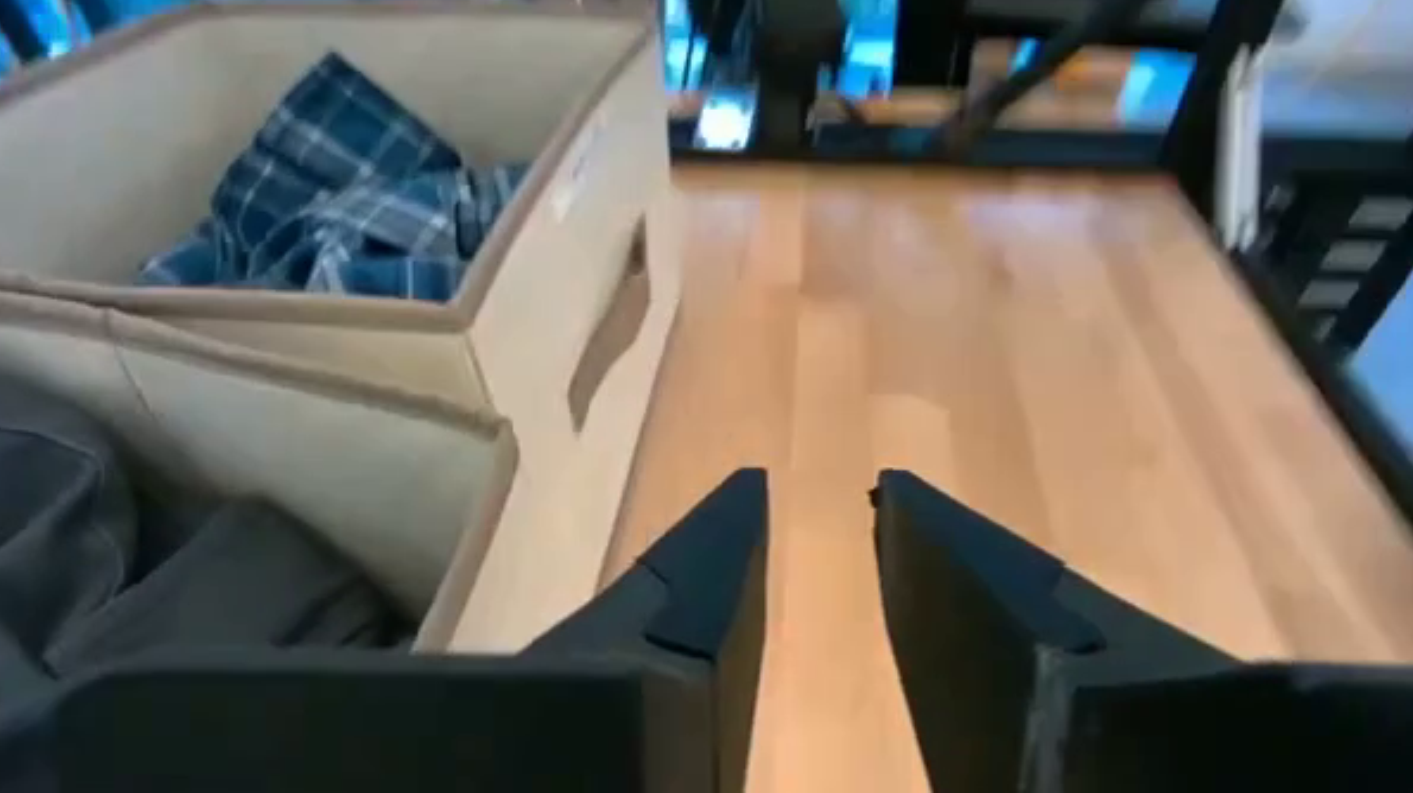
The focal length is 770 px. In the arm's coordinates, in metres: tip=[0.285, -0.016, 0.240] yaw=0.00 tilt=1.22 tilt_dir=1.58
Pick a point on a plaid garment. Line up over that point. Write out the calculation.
Plaid garment: pixel (355, 212)
Where the gripper would land: below the image
Gap right in the image ≈ -0.183 m
Gap up in the image ≈ 0.241 m
Image right, in the arm's axes = (cos(yaw), sin(yaw)) = (cos(0.00), sin(0.00)) = (1.000, 0.000)
Image up, in the arm's axes = (-sin(yaw), cos(yaw)) = (0.000, 1.000)
Move = gap right × image right + gap up × image up = -0.183 × (1.000, 0.000) + 0.241 × (0.000, 1.000) = (-0.183, 0.241) m
Goal = tip + move = (0.285, -0.016) + (-0.183, 0.241) = (0.102, 0.225) m
Length of the move = √((-0.183)² + 0.241²) = 0.303 m
Lined up already (within 0.02 m)? 0.303 ≥ 0.02, so no
